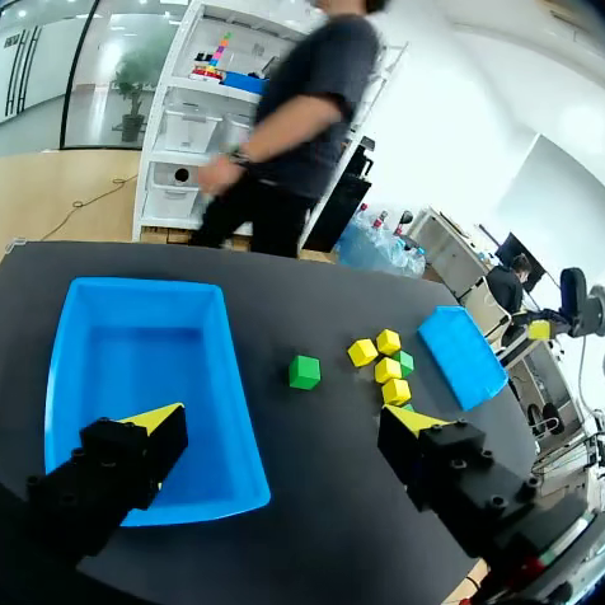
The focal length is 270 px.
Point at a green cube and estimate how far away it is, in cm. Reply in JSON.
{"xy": [304, 369], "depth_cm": 31.8}
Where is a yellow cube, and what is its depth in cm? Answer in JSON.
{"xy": [361, 352], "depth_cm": 38.7}
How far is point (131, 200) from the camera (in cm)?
159.4
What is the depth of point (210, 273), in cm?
39.9
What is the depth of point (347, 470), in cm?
27.2
